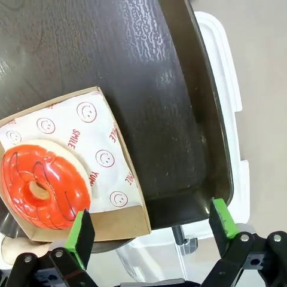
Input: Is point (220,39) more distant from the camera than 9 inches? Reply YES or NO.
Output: YES
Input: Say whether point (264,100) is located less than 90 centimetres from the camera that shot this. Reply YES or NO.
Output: YES
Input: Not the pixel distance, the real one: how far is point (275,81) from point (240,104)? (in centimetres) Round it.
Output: 10 centimetres
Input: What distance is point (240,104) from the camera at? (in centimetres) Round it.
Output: 35 centimetres
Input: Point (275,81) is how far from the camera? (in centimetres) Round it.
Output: 35 centimetres
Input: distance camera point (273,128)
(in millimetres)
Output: 380 millimetres
